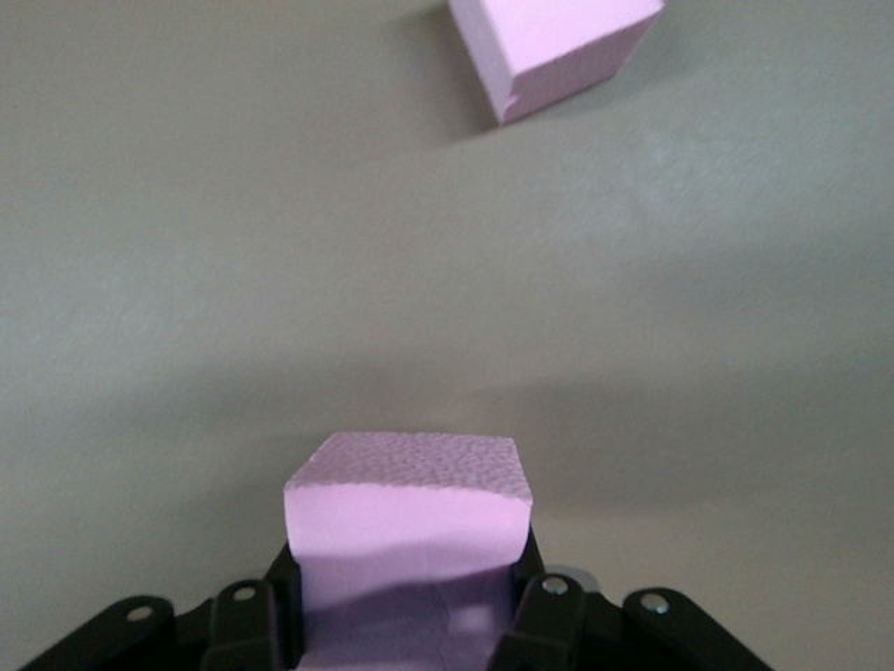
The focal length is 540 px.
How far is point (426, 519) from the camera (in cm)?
12.1
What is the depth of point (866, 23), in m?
0.25
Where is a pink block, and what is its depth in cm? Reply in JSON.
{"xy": [408, 524], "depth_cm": 12.2}
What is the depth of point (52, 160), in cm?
26.2
